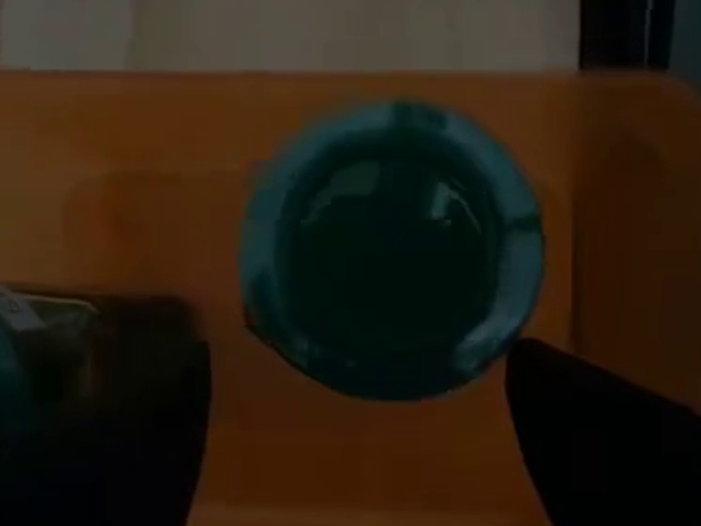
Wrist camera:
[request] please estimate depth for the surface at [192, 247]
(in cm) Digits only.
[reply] 19.6
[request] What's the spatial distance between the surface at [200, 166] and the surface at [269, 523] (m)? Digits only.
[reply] 0.117
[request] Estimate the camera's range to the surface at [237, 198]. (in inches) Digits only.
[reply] 7.8
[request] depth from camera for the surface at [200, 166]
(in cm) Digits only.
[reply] 19.6
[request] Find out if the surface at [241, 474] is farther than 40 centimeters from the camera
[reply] nope
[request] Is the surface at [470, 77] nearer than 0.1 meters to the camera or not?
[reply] nope
